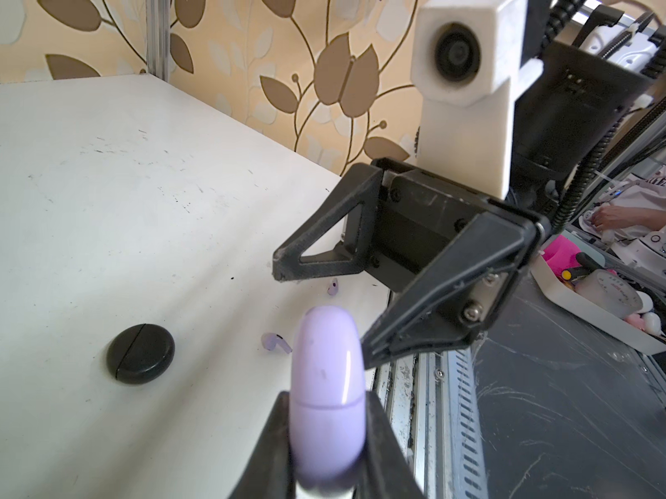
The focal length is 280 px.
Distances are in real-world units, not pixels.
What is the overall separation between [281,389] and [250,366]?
3.8 cm

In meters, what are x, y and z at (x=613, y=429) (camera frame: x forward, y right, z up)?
(0.402, 0.398, -0.239)

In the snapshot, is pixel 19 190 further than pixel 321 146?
No

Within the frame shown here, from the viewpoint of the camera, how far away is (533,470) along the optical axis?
1.021 ft

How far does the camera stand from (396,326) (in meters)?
0.10

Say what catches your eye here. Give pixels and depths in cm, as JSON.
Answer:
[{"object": "closed lavender charging case", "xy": [327, 389], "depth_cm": 6.8}]

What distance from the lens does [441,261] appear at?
0.363 feet

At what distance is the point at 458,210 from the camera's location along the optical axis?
13.6cm

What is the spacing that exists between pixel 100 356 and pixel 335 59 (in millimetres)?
643

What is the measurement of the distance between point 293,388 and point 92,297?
11.79 inches

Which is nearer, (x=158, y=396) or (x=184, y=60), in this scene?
(x=158, y=396)

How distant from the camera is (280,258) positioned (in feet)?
0.41

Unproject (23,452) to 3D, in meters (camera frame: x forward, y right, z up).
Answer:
(0.184, -0.208, -0.127)

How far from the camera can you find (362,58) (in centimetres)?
59.9

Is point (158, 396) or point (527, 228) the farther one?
point (158, 396)

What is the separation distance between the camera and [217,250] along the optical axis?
0.37 m

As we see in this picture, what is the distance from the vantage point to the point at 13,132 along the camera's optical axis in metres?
0.38

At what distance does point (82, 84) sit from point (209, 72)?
0.28 metres
